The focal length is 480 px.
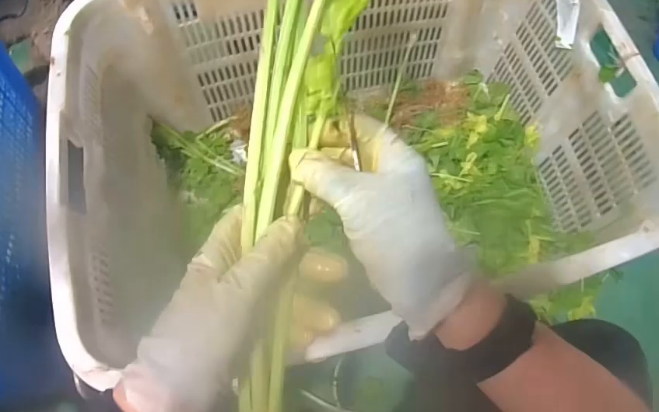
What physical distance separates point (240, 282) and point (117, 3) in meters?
0.441

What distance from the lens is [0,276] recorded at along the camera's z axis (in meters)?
0.507

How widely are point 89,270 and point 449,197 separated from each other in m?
0.503

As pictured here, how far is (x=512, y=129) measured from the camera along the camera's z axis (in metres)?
0.771

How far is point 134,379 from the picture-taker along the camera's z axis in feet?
0.789

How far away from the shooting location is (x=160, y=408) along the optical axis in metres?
0.235

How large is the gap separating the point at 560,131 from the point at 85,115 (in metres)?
0.657

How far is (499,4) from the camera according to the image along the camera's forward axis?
0.688m

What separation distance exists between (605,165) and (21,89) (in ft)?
3.002

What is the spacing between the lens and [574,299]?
2.383 ft

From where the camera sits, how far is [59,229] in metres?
0.399

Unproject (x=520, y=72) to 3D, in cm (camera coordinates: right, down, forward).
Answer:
(31.6, -22.8, 73.7)

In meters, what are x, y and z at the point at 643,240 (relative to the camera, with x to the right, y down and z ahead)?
(0.308, 0.030, 0.398)

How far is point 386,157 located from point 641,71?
420 mm

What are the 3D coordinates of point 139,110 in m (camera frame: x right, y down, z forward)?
(-0.301, -0.153, 0.705)

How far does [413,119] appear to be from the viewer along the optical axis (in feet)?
2.655

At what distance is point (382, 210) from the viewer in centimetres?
25.5
